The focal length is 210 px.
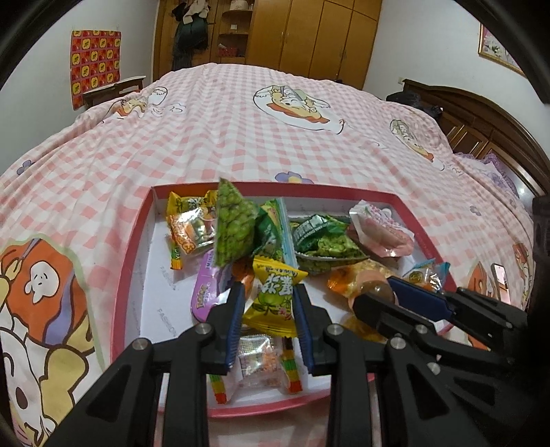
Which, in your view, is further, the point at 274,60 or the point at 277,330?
the point at 274,60

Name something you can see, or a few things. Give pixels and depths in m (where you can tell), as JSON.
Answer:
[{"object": "pink checked bedspread", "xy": [241, 131], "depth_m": 0.351}, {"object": "dark wooden headboard", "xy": [481, 117]}, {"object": "yellow-green candy packet", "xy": [275, 296], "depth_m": 0.107}, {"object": "red-rimmed box", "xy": [128, 272], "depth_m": 0.116}]

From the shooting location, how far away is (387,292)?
4.73 inches

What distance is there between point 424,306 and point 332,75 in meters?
3.05

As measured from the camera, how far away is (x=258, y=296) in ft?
0.35

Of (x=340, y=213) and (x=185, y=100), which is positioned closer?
(x=340, y=213)

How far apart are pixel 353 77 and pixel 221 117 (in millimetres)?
2859

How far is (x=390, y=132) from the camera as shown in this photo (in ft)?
2.15

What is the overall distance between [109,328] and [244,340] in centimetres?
8.7

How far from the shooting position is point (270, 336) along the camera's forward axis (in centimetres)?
11.2

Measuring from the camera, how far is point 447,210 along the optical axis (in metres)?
0.31

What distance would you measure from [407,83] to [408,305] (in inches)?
93.78

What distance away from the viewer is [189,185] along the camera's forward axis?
0.17 m

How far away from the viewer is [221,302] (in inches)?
4.73

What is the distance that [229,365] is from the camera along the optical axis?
67 mm

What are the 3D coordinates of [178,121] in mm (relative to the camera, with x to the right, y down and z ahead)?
(-178, -228, 353)

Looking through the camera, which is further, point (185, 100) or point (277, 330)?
point (185, 100)

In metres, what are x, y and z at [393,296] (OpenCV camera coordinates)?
(0.086, 0.041, 0.120)
